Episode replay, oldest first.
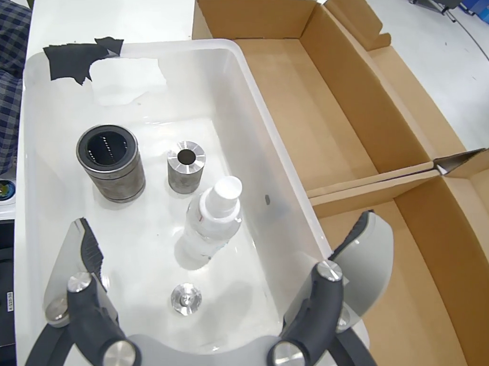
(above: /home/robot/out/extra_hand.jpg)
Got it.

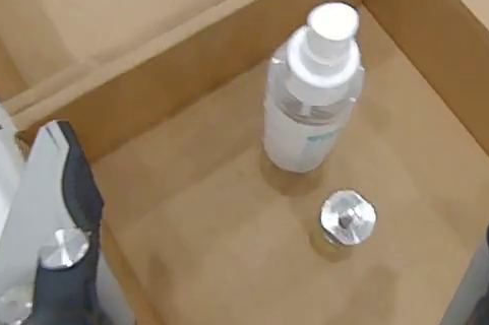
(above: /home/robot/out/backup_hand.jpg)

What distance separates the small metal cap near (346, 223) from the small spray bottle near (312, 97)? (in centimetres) I'd say 9.8 centimetres.
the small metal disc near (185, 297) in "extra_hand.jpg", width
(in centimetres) Looks like 3.1 centimetres.
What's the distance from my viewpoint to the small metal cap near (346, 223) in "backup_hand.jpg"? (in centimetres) Around 25.2 centimetres.
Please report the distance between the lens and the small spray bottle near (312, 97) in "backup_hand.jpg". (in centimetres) Around 18.0 centimetres.
